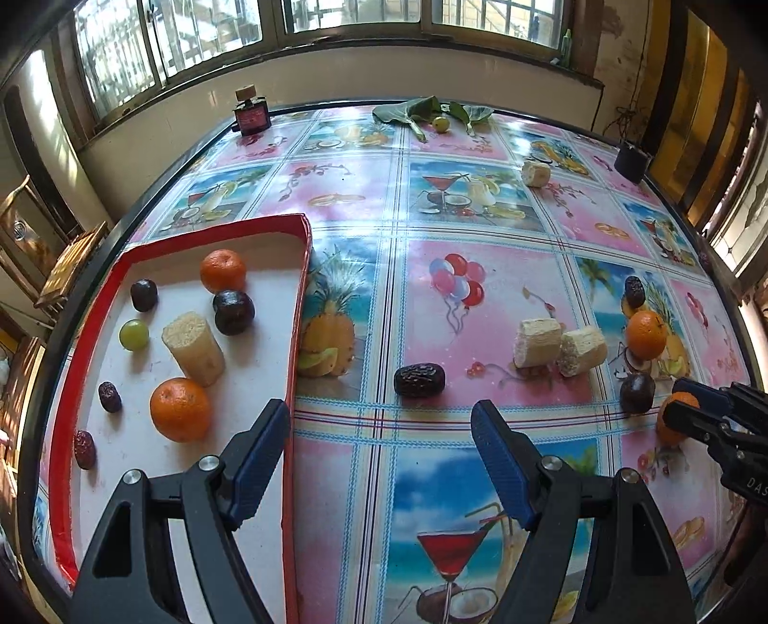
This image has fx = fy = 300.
Please estimate the real-world length of the date @ (419,380), taking its longest visible dimension. In cm, please. A rough figure will do. Answer in a sentence.
It comes to about 3 cm.
Tell me the width of the date @ (419,380) in the real world. In cm, please. A rough figure will do. Tell me briefly.
Approximately 2 cm.
Could you estimate how far the small fruit @ (442,125) is from the camera? In cm, please. A rough figure will do. Tell me briefly.
About 33 cm from the camera.
Estimate how far the small fruit @ (442,125) lies from the date @ (419,380) in the physical scene. In cm, please. A rough figure will do. Tell me briefly.
Roughly 36 cm in a straight line.
Which sits closer to the camera, the perfume bottle @ (251,115) or the date @ (419,380), in this frame? Tell me briefly.
Going with the date.
